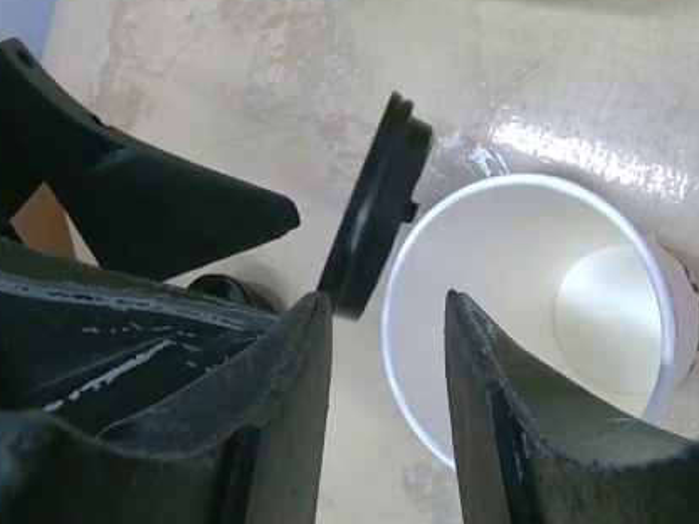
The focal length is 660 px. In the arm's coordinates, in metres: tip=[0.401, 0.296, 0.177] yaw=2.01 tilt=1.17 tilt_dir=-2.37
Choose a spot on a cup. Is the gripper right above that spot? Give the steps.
Cup: at (592, 299)
Spot straight below the gripper: (622, 324)
Gap right in the image: about -0.013 m
Gap up in the image: about 0.010 m
Image right, in the arm's axes = (cos(yaw), sin(yaw)) = (cos(2.01), sin(2.01)) = (-0.425, 0.905)
Image up, in the arm's axes = (-sin(yaw), cos(yaw)) = (-0.905, -0.425)
Move = gap right * image right + gap up * image up = -0.013 * (-0.425, 0.905) + 0.010 * (-0.905, -0.425) = (-0.004, -0.016) m
Goal = tip + move = (0.401, 0.296) + (-0.004, -0.016) = (0.397, 0.280) m
Distance to move = sqrt((-0.004)^2 + (-0.016)^2) = 0.016 m
Lined up (within 0.02 m)? 0.016 < 0.02, so yes
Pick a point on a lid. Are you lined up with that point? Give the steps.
Lid: at (380, 204)
Spot straight below the gripper: (622, 324)
Gap right in the image: about -0.049 m
Gap up in the image: about 0.041 m
Image right, in the arm's axes = (cos(yaw), sin(yaw)) = (cos(2.01), sin(2.01)) = (-0.425, 0.905)
Image up, in the arm's axes = (-sin(yaw), cos(yaw)) = (-0.905, -0.425)
Move = gap right * image right + gap up * image up = -0.049 * (-0.425, 0.905) + 0.041 * (-0.905, -0.425) = (-0.016, -0.062) m
Goal = tip + move = (0.401, 0.296) + (-0.016, -0.062) = (0.385, 0.234) m
Distance to move = sqrt((-0.016)^2 + (-0.062)^2) = 0.064 m
Lined up (within 0.02 m)? 0.064 >= 0.02, so no
